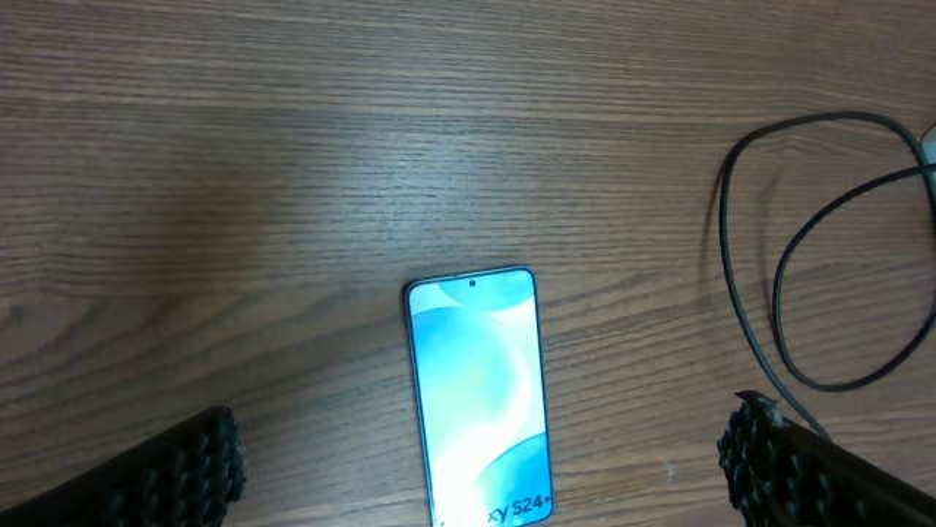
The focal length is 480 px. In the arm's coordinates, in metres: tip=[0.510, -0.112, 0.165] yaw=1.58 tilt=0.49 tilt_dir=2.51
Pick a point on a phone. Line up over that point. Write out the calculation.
Phone: at (473, 315)
Going straight down, the gripper lands at: (372, 305)
Gap right in the image ~ 0.054 m
Gap up in the image ~ -0.006 m
Image right, in the arm's axes = (cos(yaw), sin(yaw)) = (cos(1.58), sin(1.58)) = (-0.009, 1.000)
Image up, in the arm's axes = (-sin(yaw), cos(yaw)) = (-1.000, -0.009)
Move = gap right * image right + gap up * image up = 0.054 * (-0.009, 1.000) + (-0.006) * (-1.000, -0.009) = (0.006, 0.054) m
Target = tip + move = (0.510, -0.112) + (0.006, 0.054) = (0.516, -0.058) m
Length of the move = sqrt(0.006**2 + 0.054**2) = 0.054 m
Lined up before moving (within 0.02 m)? 0.054 >= 0.02, so no
